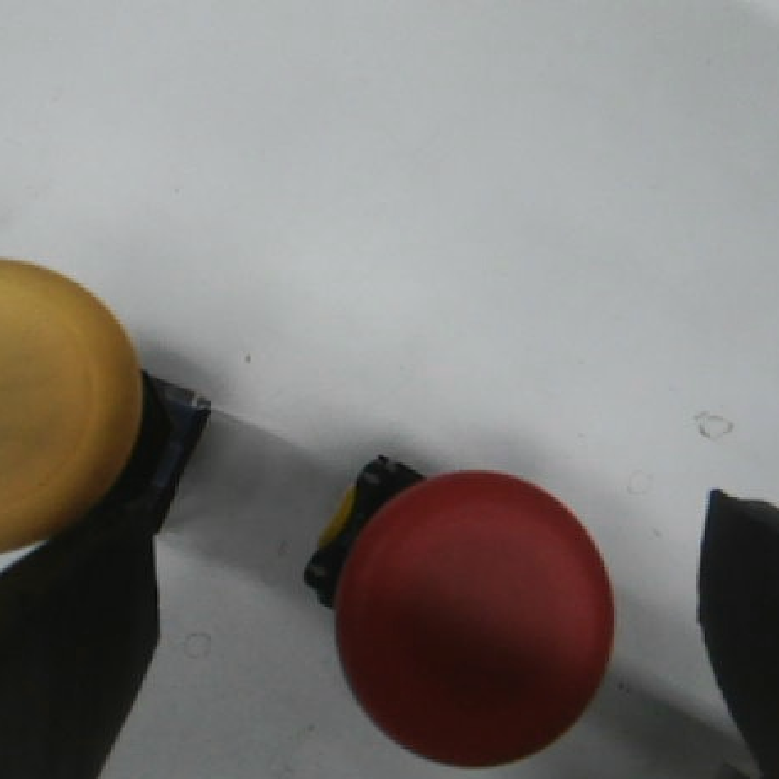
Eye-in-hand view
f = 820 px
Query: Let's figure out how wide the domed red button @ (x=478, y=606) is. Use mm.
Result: Approx. 38 mm
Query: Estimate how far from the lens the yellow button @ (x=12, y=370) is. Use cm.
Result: Approx. 10.7 cm
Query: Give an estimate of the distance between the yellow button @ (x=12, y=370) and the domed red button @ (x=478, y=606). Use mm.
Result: Approx. 69 mm
